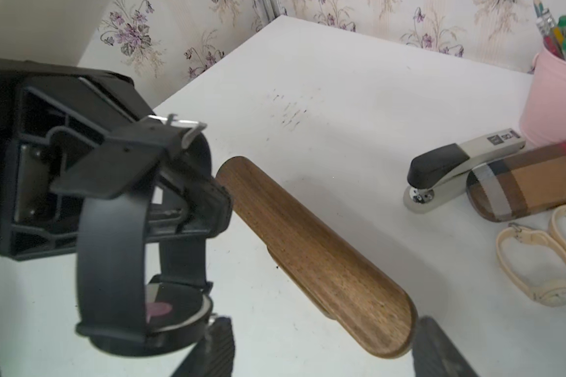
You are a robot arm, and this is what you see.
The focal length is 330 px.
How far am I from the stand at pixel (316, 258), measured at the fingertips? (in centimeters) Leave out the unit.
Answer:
19.1
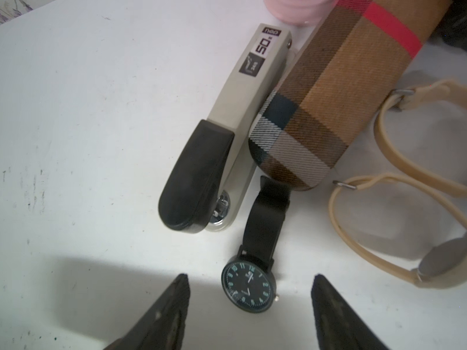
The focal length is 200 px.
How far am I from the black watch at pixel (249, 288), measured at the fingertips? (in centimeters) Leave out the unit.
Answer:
5.4
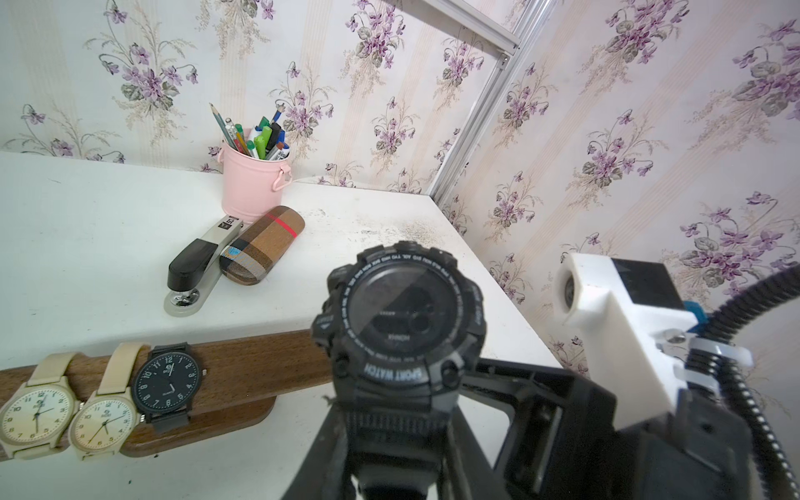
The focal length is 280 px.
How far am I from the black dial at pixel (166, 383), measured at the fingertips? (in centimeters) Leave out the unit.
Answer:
20.3
